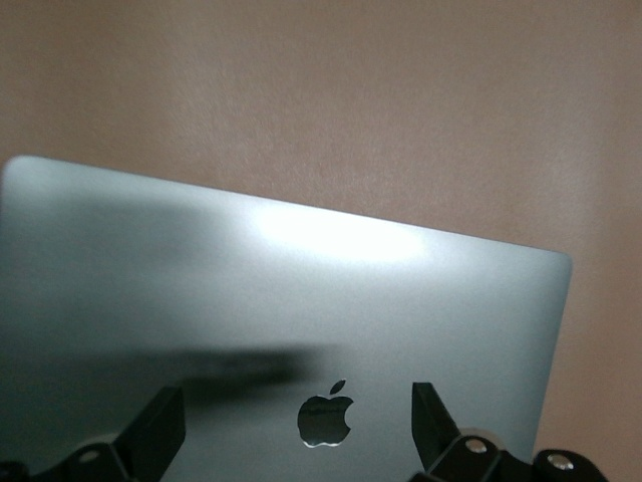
The left/right displacement of the dark apple logo relative to the tool tip is 9 mm right.
Measured against the claw, the laptop lies left.
Along the tool axis, the laptop sits beyond the tool tip by 10 mm.
Along where the gripper points, the separation between its tips and the dark apple logo is 37 mm.
